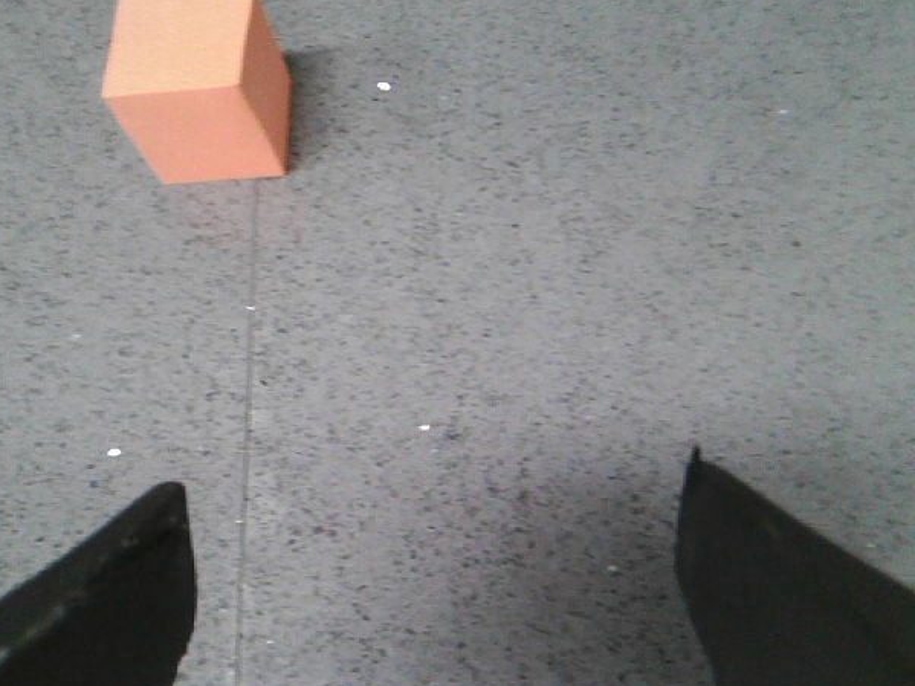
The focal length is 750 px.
What's the left-right separation from the fingertips to the orange cube at (197,78)? (Unit: cm) Return JSON. Positive means right. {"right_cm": -9.7}
State the up/down offset of the orange cube at (197,78) from the gripper's pointing line in the gripper frame. (Unit: cm) Return JSON. Use signs: + is down. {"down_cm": -5.5}
Along the tool's pointing axis, how far past the tip is the orange cube at (197,78)? (Unit: cm) Return JSON. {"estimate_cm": 22.9}
